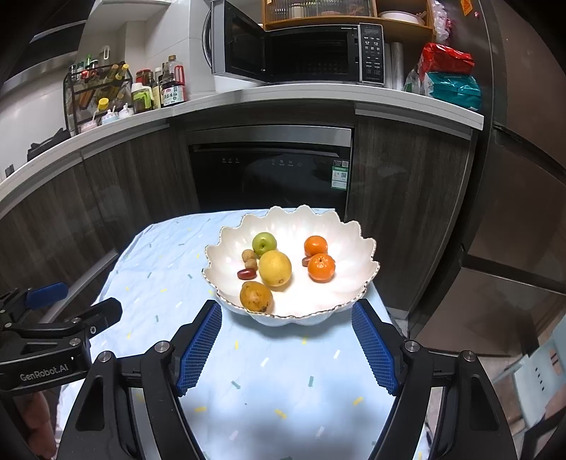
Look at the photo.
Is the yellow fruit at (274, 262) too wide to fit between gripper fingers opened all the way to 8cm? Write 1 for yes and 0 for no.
0
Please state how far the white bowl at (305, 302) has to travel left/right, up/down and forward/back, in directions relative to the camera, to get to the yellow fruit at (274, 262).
4.8cm to the left, 6.2cm up, 0.7cm forward
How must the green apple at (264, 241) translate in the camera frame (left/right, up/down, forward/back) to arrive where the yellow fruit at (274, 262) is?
2.2cm to the right, 3.3cm down, 6.5cm back
